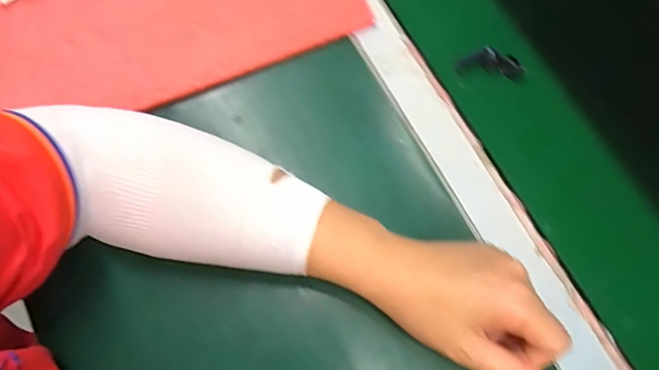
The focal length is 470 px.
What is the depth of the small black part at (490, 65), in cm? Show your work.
Endpoints: (455, 64), (525, 72)
Real size ~ 5.5 cm
Apparent size = sqrt((525 - 455)**2 + (72 - 64)**2) = 70 px
Distance = focal length * real size / apparent size = 470 * 5.5 / 70 = 36.9 cm
